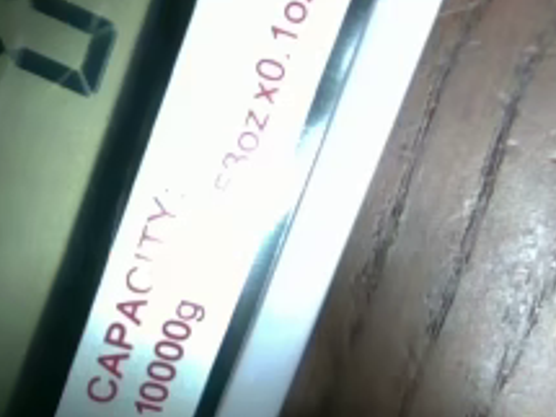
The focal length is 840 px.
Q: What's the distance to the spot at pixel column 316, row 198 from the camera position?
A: Looks like 7.8 cm.
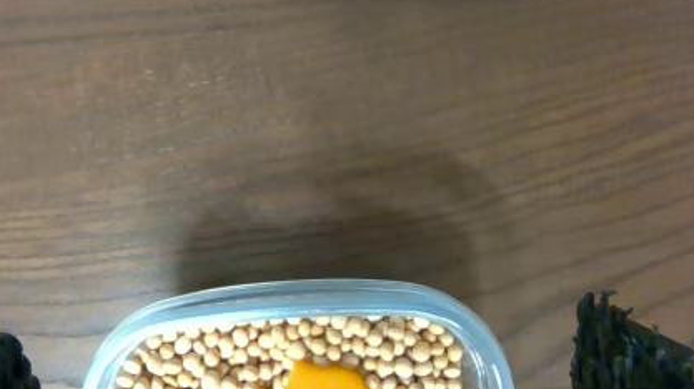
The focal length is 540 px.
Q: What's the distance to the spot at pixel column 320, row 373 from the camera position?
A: Looks like 21.0 cm.
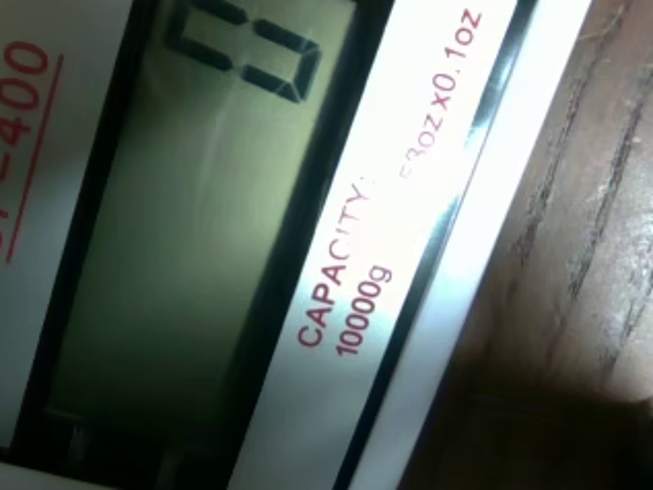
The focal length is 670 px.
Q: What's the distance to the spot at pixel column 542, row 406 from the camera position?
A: Looks like 9.6 cm.
